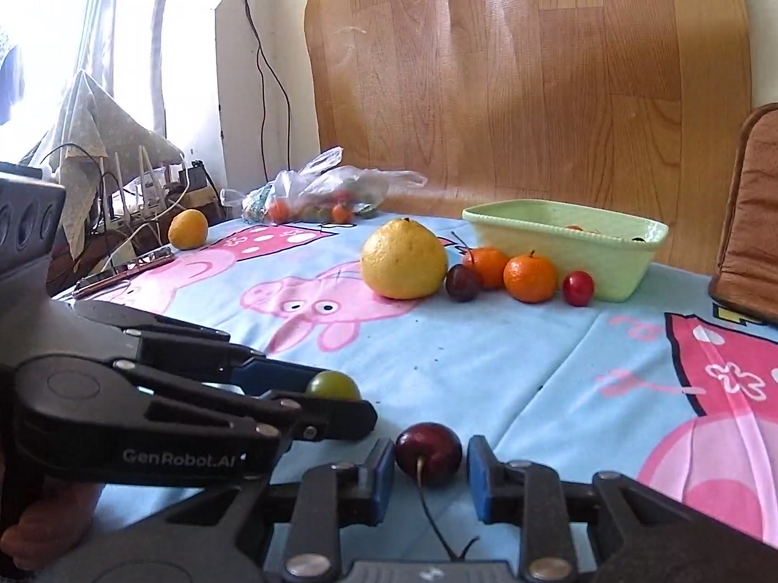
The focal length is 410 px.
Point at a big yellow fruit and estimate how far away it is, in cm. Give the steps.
Pixel: (403, 261)
Edge pixels: (360, 258), (447, 258)
Span in pixels = 447 - 360 = 87 px
True span: about 5.2 cm
Depth = focal length * true span / span in pixels = 410 * 5.2 / 87 = 24.5 cm
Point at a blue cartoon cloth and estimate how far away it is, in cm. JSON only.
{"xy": [750, 421], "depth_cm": 13.2}
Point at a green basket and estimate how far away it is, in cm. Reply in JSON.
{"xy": [617, 253], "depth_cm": 21.5}
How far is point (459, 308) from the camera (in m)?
0.236
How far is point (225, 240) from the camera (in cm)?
43.3
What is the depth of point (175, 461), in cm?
8.7
